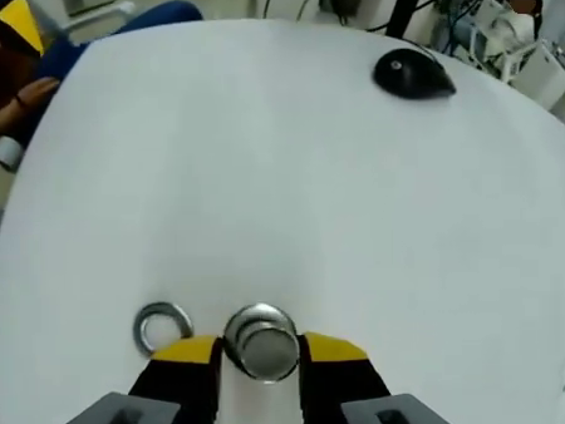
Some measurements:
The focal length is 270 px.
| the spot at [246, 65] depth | 220 mm |
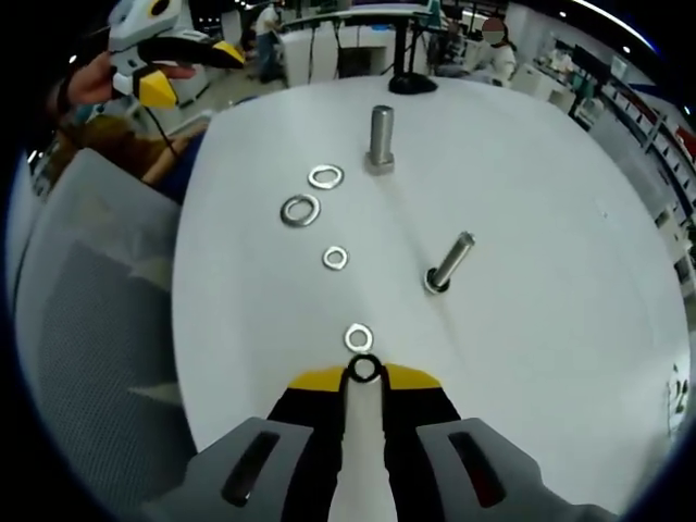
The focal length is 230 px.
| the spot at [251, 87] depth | 2414 mm |
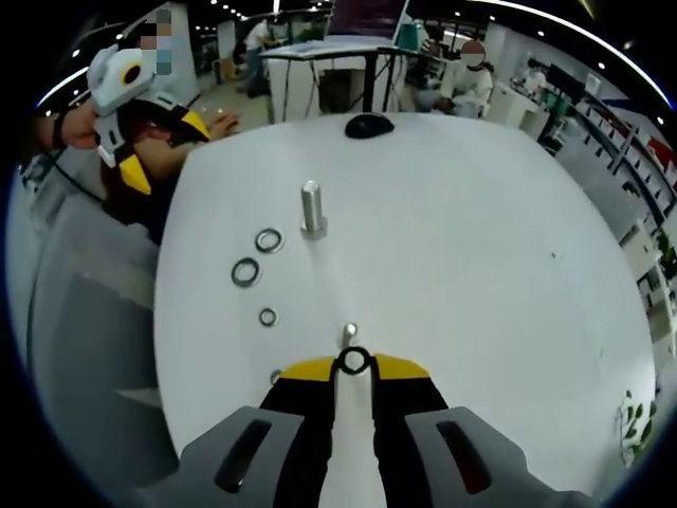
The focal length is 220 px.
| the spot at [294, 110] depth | 1695 mm |
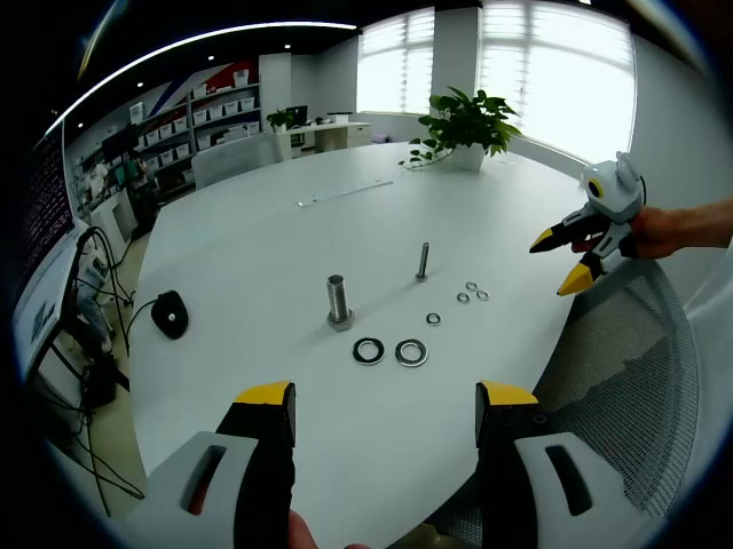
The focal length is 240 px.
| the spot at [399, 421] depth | 205 mm |
